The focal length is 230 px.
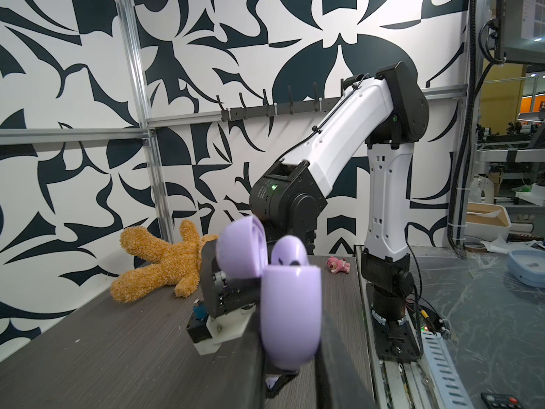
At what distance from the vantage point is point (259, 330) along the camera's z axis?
75mm

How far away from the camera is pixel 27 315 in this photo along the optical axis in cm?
57.4

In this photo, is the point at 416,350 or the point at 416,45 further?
the point at 416,45

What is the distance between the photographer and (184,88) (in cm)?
79.8

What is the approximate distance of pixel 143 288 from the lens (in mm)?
607

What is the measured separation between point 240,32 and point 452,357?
35.58 inches

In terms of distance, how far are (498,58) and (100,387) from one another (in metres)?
0.93

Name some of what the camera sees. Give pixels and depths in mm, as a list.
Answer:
- purple charging case (288, 311): 68 mm

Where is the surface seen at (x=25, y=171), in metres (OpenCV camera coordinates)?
(-0.563, -0.071, 0.563)

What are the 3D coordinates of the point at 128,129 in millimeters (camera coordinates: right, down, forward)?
(-472, -233, 782)

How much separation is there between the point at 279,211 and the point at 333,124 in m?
0.13

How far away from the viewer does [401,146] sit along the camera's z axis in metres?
0.35

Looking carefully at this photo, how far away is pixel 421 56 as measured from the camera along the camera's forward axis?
0.58 metres

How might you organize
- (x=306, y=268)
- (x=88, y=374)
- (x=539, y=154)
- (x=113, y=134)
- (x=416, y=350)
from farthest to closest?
(x=113, y=134) > (x=539, y=154) > (x=88, y=374) > (x=416, y=350) > (x=306, y=268)

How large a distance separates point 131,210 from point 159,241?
0.23 metres

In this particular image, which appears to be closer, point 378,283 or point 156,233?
point 378,283

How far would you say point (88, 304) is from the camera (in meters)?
0.64

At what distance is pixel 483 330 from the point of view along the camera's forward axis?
16.35 inches
